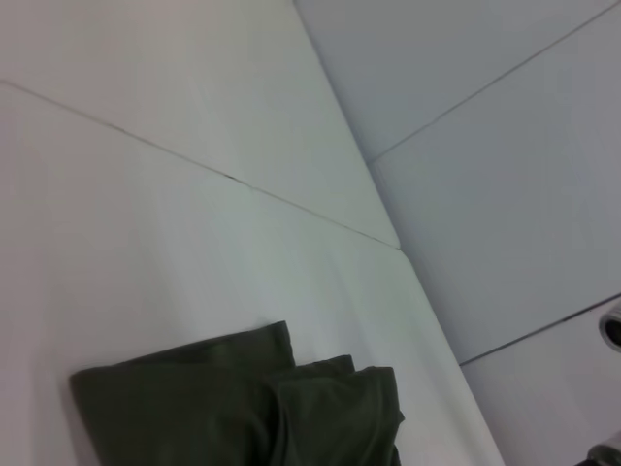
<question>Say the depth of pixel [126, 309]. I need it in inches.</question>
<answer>about 14.4in</answer>
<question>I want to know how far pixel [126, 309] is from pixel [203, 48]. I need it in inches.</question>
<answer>about 15.8in</answer>
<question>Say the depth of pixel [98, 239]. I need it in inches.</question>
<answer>about 14.8in</answer>
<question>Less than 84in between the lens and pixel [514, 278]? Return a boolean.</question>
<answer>true</answer>
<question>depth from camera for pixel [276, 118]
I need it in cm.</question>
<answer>about 76.3cm</answer>
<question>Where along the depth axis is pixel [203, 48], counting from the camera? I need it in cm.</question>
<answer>about 67.3cm</answer>
